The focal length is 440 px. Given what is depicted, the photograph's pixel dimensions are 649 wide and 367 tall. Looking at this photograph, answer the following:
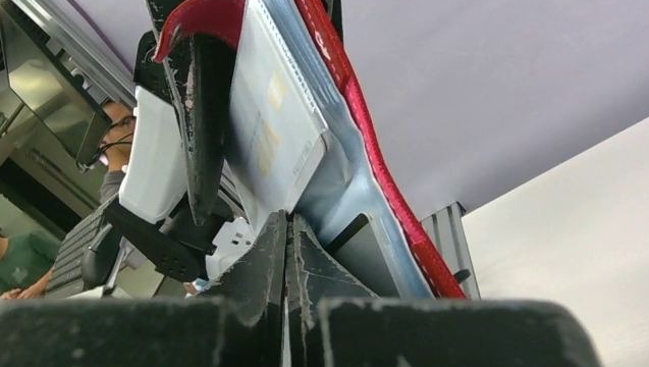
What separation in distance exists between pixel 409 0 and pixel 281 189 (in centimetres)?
53.4

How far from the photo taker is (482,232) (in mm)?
668

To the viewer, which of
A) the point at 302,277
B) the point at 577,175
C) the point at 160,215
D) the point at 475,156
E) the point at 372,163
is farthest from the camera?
the point at 475,156

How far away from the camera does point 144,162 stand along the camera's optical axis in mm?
406

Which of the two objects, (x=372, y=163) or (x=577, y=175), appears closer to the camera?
(x=372, y=163)

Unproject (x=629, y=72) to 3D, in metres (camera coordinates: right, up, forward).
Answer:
(0.410, 0.150, 0.618)

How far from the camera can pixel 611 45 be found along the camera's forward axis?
60.3cm

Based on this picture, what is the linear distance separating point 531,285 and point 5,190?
213.67 inches

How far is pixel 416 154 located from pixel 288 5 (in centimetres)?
62.5

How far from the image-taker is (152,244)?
0.46m

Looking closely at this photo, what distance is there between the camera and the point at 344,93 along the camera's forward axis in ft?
0.39

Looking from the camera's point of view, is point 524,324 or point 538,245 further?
point 538,245

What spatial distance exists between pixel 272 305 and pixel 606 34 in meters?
0.68

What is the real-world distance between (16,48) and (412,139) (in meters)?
0.60

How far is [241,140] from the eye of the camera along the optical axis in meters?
0.17

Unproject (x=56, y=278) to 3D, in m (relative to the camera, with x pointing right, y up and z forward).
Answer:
(-0.494, -0.176, 0.778)

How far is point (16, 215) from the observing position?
4.55 meters

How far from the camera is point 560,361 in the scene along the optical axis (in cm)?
3.3

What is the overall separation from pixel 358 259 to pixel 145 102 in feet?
0.90

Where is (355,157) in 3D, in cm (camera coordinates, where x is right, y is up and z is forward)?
(0.8, 0.7, 11.9)

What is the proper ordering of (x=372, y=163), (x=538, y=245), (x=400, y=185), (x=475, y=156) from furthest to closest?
(x=400, y=185) → (x=475, y=156) → (x=538, y=245) → (x=372, y=163)

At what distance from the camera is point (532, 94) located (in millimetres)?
650
